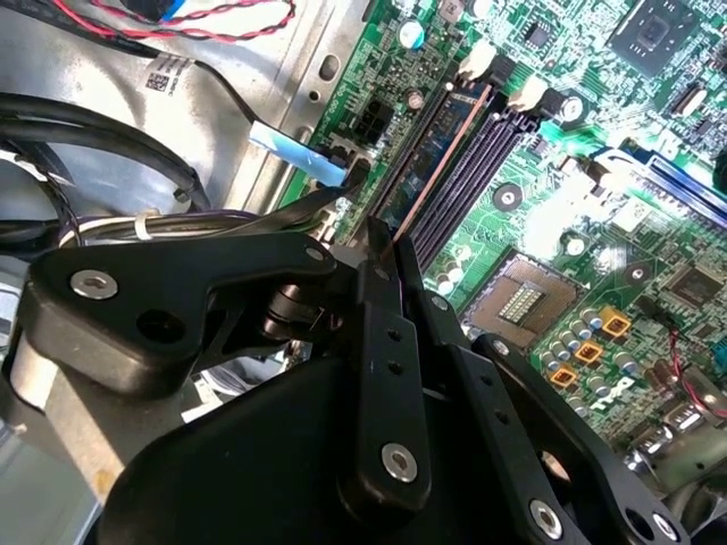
[request] Is the spot at pixel 94,358 less than 3 cm from the camera?
A) Yes B) No
[reply] B
[request] Report the depth value at the spot at pixel 111,261.
A) 7.6 cm B) 3.5 cm
[reply] A
[request] Which is nearest the camera out of the spot at pixel 224,165 and the spot at pixel 593,366?
A) the spot at pixel 593,366 B) the spot at pixel 224,165
[reply] B
[request] What's farther from the viewpoint: the spot at pixel 105,86 or the spot at pixel 441,298?
A) the spot at pixel 105,86 B) the spot at pixel 441,298
[reply] A
[request] Now find how far the spot at pixel 593,366 is from the spot at pixel 441,298.
A) 8.6 cm B) 5.3 cm C) 23.3 cm D) 14.2 cm
[reply] D
[request] distance from camera to the spot at pixel 103,130?
A) 29.1 cm B) 6.2 cm C) 63.0 cm D) 13.4 cm
[reply] D
